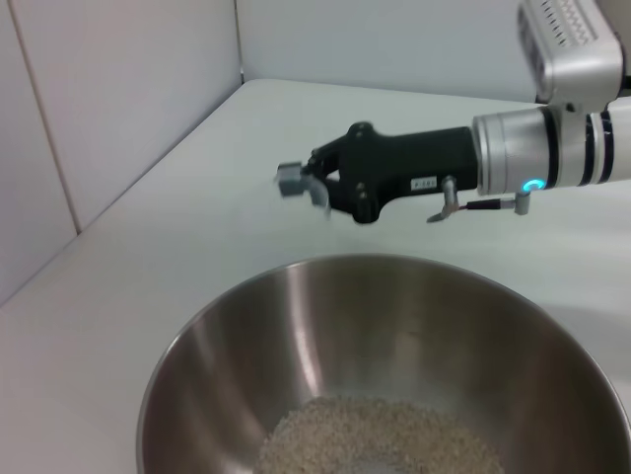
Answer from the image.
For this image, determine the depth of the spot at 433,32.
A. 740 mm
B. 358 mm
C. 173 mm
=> A
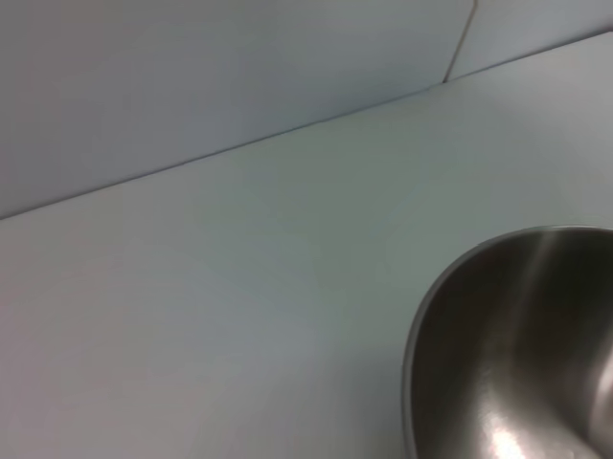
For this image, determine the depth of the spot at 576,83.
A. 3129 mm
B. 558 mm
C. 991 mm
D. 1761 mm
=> B
